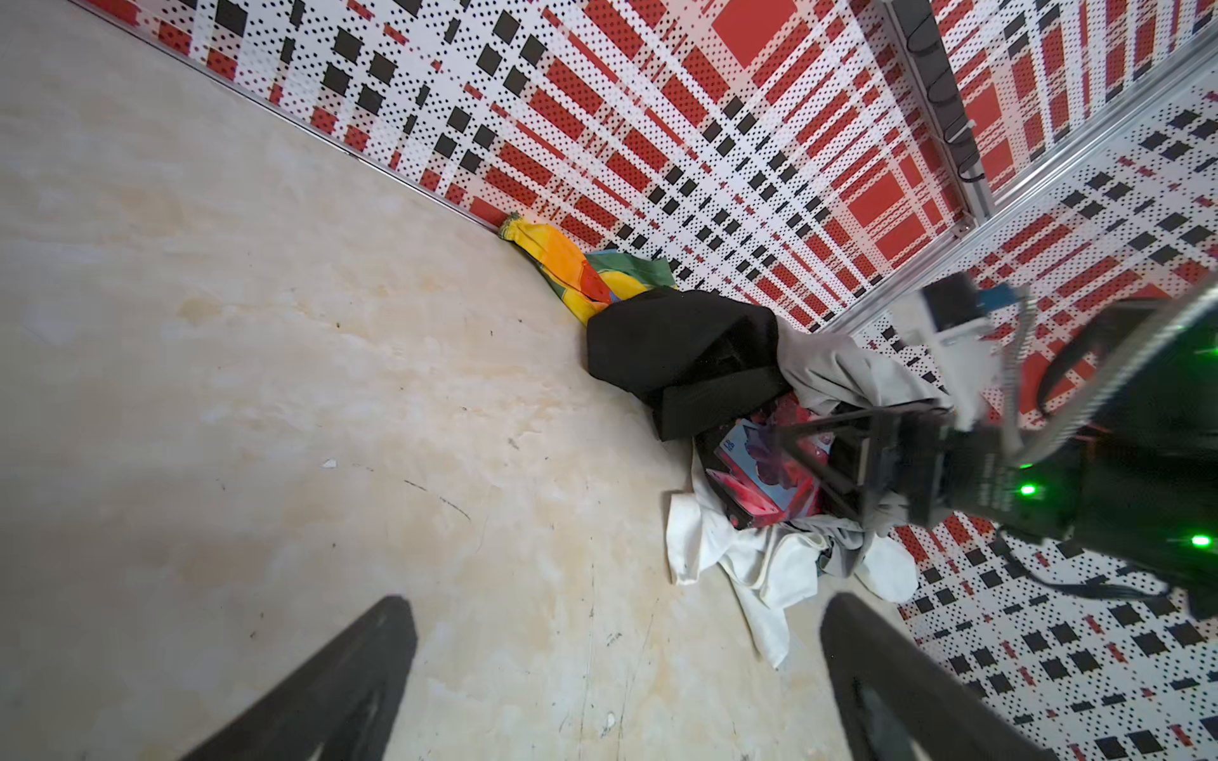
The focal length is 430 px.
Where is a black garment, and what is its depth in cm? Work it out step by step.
Position in the image: (682, 347)
Edges: (613, 384), (776, 324)
Size in the image = sqrt((776 - 613)^2 + (384 - 324)^2) = 174 px
True size ≈ 18.8 cm
Distance from the camera = focal length * true size / size in the image = 430 * 18.8 / 174 = 46.5 cm
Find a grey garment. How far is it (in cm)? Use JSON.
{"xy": [831, 371], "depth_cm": 42.5}
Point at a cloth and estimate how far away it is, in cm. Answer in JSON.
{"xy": [568, 273], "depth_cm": 52.3}
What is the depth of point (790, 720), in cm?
37.0
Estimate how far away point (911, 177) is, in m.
0.661
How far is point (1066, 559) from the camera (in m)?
0.585
